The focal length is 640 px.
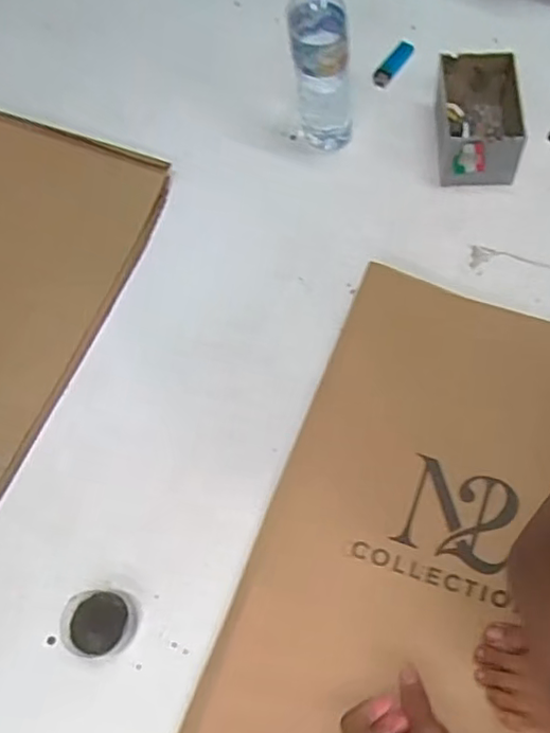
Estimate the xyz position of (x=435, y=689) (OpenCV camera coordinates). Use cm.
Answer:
(15.1, 30.2, 55.1)

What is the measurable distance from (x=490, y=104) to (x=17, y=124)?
597 millimetres

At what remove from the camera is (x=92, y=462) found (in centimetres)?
73.3

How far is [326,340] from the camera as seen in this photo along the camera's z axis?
0.778 meters

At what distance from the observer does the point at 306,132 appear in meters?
0.883

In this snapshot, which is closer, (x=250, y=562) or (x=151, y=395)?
(x=250, y=562)

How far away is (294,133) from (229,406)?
387 millimetres

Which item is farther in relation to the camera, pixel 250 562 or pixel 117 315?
pixel 117 315

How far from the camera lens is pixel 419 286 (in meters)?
0.712

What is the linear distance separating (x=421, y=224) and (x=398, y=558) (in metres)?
0.422

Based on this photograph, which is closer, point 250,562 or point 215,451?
point 250,562

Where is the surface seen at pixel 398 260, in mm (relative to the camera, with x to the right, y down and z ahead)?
(163, -129, 803)

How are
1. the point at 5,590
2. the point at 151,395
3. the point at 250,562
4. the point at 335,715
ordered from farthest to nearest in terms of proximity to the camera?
the point at 151,395, the point at 5,590, the point at 250,562, the point at 335,715

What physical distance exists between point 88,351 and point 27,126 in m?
0.304

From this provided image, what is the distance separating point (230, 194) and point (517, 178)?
36.5cm

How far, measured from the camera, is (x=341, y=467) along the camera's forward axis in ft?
2.155

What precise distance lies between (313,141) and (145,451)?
455 millimetres

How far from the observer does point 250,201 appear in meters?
0.838

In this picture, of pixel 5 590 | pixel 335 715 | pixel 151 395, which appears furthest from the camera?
pixel 151 395

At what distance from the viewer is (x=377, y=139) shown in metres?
0.874

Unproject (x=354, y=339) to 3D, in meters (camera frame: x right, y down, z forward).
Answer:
(0.095, -0.026, 0.706)

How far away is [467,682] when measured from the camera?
1.800 ft

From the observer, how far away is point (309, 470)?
653mm
